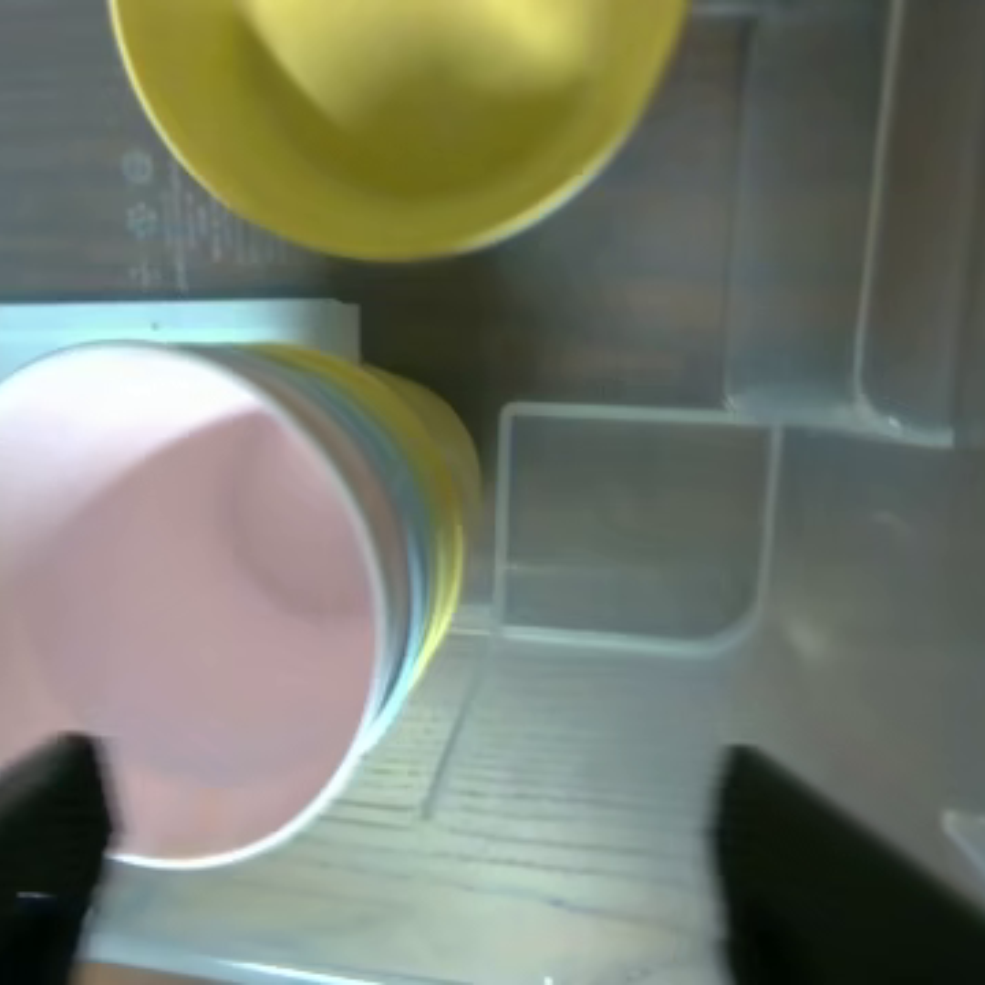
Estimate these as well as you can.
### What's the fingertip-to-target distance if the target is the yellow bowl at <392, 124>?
18.2 cm.

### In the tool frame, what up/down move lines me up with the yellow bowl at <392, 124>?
Up: 6.2 cm.

